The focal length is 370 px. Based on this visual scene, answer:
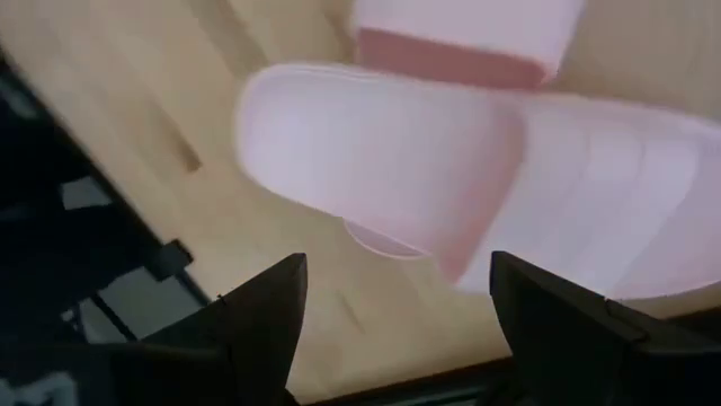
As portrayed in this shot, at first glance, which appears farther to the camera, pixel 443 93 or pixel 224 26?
pixel 224 26

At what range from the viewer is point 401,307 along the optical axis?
29.6cm

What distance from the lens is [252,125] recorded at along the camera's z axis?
188 mm

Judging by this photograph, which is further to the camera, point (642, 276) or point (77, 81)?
point (77, 81)

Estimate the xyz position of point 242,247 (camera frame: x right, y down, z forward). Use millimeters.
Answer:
(-101, 37, 310)

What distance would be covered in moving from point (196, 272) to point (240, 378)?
0.309m

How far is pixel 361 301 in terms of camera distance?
0.995 ft

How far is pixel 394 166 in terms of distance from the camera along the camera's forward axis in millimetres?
184

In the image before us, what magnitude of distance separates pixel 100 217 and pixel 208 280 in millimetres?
117

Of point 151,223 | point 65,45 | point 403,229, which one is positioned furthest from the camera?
point 151,223

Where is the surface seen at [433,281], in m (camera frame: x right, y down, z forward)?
(0.054, 0.058, 0.277)

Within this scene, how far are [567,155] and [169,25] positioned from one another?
252 mm

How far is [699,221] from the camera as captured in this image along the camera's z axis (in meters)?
0.159

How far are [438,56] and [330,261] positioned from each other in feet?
0.606

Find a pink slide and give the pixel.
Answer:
[452, 179]

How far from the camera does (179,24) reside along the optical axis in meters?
0.239

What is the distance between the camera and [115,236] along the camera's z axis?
1.127 feet

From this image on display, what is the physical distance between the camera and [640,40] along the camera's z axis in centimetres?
18.1
